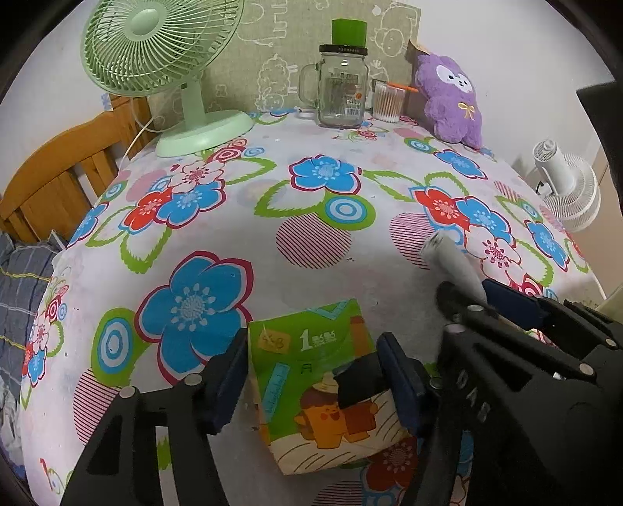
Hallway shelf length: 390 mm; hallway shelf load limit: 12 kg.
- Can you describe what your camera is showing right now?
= Black gripper jaws are around a small green packet with a cartoon on it, on a table with a flowery cloth, with fans, a glass jar mug and a purple plush toy further back.
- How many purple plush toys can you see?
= There is one purple plush toy.
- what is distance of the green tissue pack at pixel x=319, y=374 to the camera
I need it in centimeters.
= 9.2
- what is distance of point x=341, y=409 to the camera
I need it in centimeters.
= 8.2
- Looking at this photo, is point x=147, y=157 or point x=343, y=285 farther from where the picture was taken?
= point x=147, y=157
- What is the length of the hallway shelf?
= 390 mm
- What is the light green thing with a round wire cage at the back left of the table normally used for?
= It is a fan, used to blow air and keep people cool.
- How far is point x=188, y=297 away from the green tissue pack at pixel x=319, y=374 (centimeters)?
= 10.0
